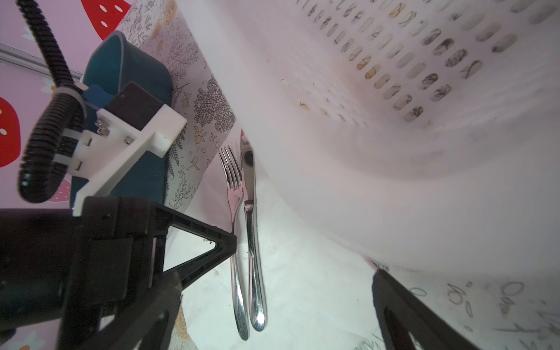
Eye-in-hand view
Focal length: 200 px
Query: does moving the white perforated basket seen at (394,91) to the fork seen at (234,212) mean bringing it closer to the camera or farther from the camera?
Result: Farther.
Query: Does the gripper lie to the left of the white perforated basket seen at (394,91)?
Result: Yes.
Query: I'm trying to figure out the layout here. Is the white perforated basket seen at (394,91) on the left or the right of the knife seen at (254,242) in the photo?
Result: Right.
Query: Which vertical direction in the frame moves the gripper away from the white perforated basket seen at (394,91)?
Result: Down.
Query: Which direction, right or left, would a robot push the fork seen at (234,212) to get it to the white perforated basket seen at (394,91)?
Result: Right.
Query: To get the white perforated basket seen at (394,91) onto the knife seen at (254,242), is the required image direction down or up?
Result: Down.
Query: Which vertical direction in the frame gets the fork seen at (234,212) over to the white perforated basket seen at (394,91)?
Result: Up.
